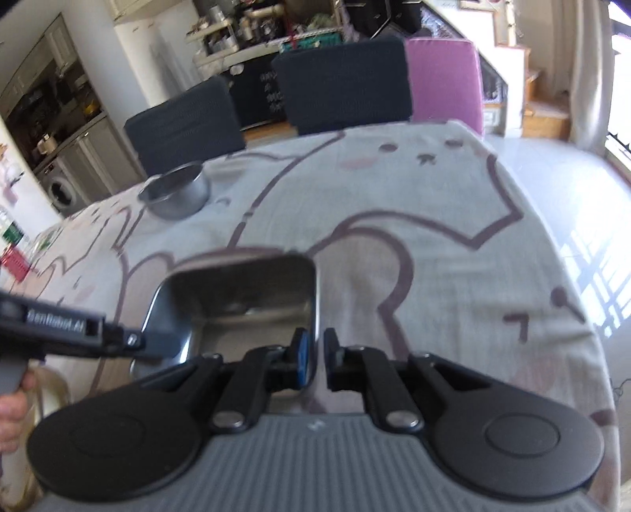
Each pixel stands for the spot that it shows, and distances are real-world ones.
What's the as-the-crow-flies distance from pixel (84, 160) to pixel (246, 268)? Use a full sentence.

The distance from pixel (84, 160) to pixel (246, 268) is 290.0 centimeters.

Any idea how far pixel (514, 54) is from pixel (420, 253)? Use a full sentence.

The real-world distance between pixel (514, 54) and pixel (420, 253) is approximately 204.1 centimeters.

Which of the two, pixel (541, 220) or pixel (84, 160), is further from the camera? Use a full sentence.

Between pixel (541, 220) and pixel (84, 160), the more distant from the lens is pixel (84, 160).

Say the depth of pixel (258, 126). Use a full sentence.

The camera is separated from pixel (258, 126) by 190.6 centimeters.

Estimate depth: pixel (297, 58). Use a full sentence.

From the lens, pixel (297, 58) is about 66.6 centimeters away.

